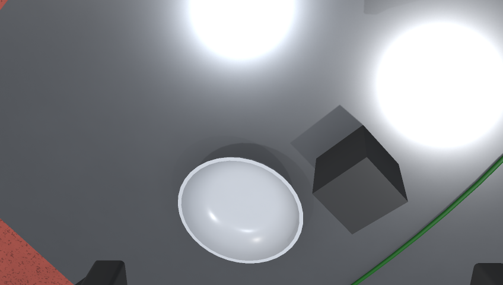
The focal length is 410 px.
The block appears at a camera distance of 27.0 cm.
Measured at the fingertips, my distance to the bowl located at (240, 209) is 26.0 cm.
In this image, the depth of pixel (309, 215) is roughly 35.2 cm.
For the fingertips to be even with pixel (164, 150), the arm must advance 24.4 cm.
Pixel (368, 196) is at a depth of 27.4 cm.
